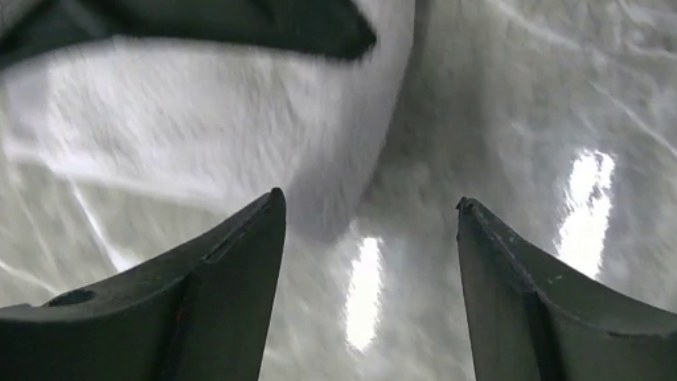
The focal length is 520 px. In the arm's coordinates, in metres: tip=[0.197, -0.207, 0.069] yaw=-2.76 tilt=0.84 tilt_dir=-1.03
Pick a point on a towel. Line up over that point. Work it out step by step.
Towel: pixel (209, 126)
Going straight down, the gripper lands at: (401, 182)
Error right in the image ≈ -0.080 m
Error up in the image ≈ 0.021 m
Image right, in the arm's axes = (cos(yaw), sin(yaw)) = (cos(-2.76), sin(-2.76)) = (-0.928, -0.372)
Image up, in the arm's axes = (-sin(yaw), cos(yaw)) = (0.372, -0.928)
Move = error right × image right + error up × image up = -0.080 × (-0.928, -0.372) + 0.021 × (0.372, -0.928) = (0.082, 0.010) m
Target = tip + move = (0.197, -0.207) + (0.082, 0.010) = (0.279, -0.197) m
Length of the move = √(0.082² + 0.010²) = 0.083 m
Lined up to begin with (within 0.02 m)? 0.083 ≥ 0.02, so no
